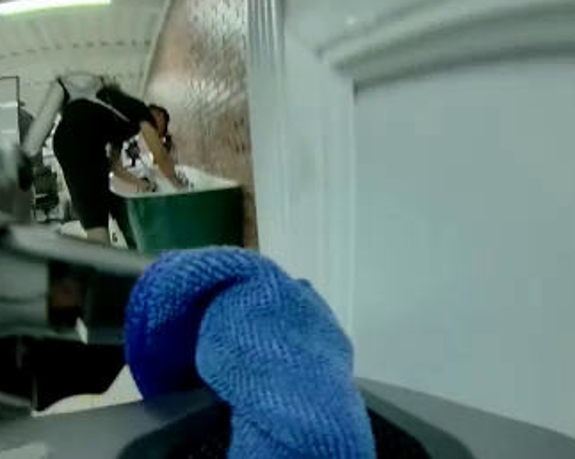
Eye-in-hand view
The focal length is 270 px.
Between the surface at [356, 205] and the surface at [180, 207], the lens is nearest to the surface at [356, 205].
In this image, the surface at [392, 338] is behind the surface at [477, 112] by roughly 1.8 inches.
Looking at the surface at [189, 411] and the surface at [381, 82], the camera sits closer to the surface at [189, 411].
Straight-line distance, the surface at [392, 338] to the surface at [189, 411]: 3.8 inches.
